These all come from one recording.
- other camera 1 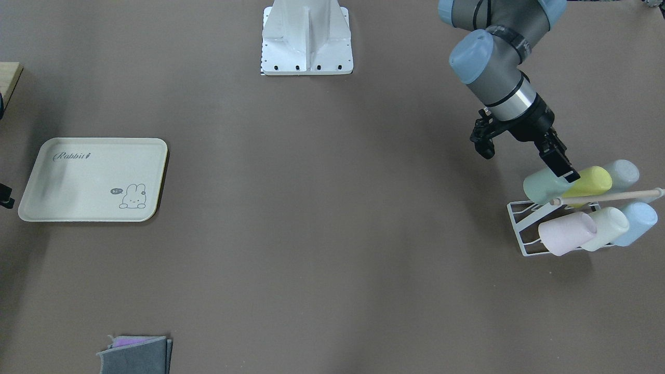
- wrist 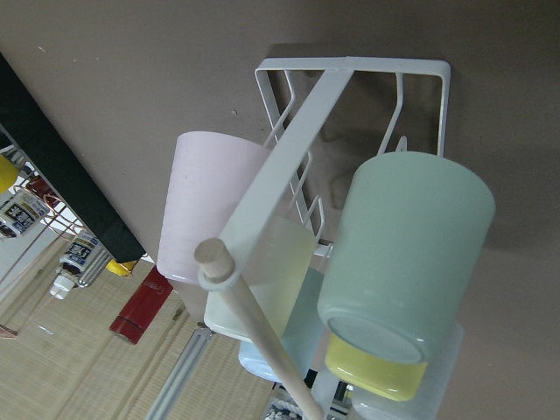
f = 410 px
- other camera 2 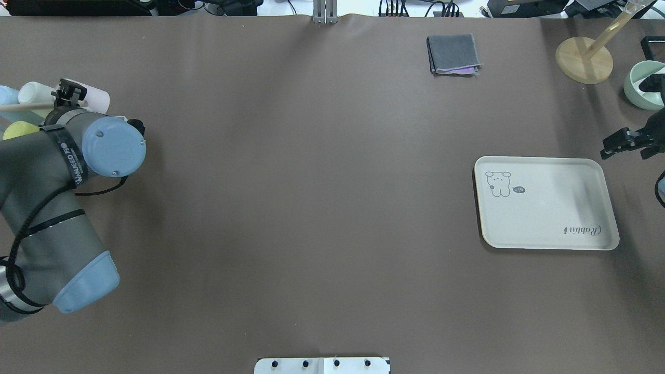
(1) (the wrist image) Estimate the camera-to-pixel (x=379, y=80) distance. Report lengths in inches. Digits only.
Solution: 10.6
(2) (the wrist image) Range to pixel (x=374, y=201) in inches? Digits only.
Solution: 7.6
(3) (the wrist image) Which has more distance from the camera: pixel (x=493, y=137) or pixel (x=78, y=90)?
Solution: pixel (x=78, y=90)
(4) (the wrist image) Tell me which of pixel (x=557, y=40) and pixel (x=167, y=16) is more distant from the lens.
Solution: pixel (x=167, y=16)
